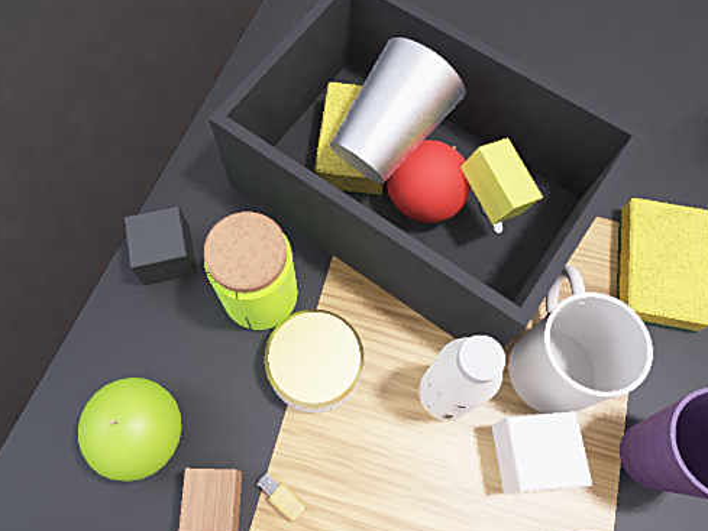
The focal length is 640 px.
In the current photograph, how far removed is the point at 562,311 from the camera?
528 mm

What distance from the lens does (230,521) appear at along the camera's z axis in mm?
496

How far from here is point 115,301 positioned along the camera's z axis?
590 millimetres

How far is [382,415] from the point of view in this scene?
1.848ft

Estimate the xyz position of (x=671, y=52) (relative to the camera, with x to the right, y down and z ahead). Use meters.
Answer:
(0.343, -0.231, 0.707)

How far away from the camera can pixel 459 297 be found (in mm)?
502

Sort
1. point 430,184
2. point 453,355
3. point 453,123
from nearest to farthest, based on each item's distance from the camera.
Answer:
point 453,355 < point 430,184 < point 453,123

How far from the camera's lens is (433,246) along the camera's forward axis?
0.616 meters

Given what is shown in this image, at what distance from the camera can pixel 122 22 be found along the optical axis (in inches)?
33.50

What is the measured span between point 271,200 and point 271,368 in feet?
0.515

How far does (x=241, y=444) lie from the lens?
0.551 meters

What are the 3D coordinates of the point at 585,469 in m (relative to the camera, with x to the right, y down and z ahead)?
(0.174, 0.154, 0.502)

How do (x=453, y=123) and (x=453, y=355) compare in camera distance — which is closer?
(x=453, y=355)

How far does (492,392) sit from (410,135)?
0.711ft

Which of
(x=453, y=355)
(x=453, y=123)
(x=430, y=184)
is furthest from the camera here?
(x=453, y=123)

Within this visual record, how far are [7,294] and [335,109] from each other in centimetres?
53.2

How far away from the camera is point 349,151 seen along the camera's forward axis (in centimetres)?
53.2

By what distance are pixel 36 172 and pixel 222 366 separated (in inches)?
16.60

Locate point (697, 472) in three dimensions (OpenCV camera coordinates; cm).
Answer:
(27.1, 16.4, 53.2)

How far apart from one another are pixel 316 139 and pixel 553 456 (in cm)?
36.5

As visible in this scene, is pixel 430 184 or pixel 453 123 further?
pixel 453 123

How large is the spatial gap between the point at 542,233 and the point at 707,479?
24.1cm
